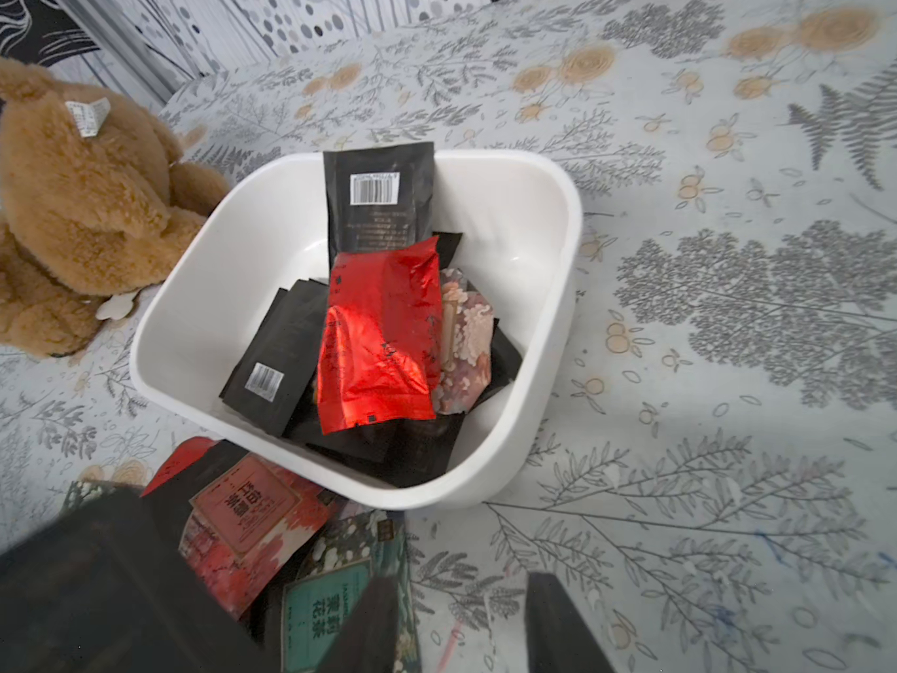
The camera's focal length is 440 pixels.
is the shiny red foil sachet over 10 cm wide
Answer: no
Let me know the depth of the shiny red foil sachet.
Answer: It's roughly 19.0 cm from the lens.
